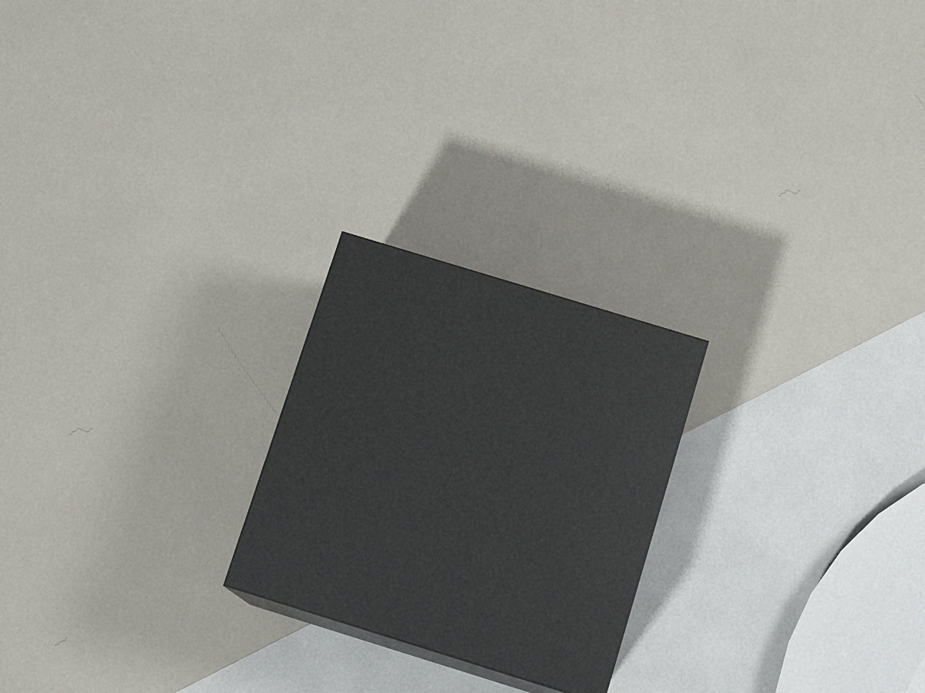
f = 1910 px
Query: How far do you reckon the surface at (356, 433) is from the surface at (548, 538)? Report lengths in inches. Round it.
Result: 3
Query: Guess how far the box located at (467, 470) is from the lens. Report lengths in inches. Round it.
Result: 26
Query: Measured from the camera, is the surface at (356, 433) farther than the surface at (77, 207)?
Result: No
